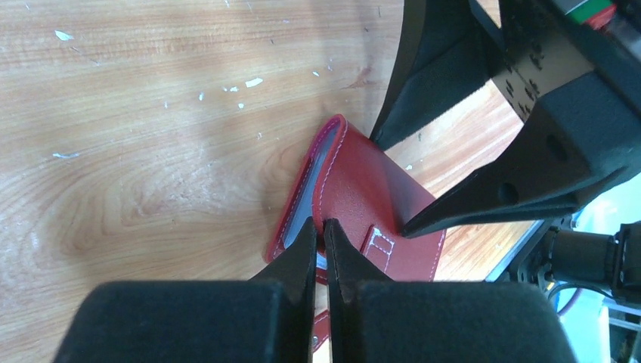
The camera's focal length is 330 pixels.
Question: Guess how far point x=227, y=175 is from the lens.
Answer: Approx. 146 mm.

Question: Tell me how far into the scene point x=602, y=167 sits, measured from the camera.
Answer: Approx. 71 mm.

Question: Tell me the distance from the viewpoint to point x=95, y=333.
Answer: Approx. 31 mm.

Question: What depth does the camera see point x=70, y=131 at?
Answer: Approx. 110 mm.

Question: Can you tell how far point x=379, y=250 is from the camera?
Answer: Approx. 169 mm.

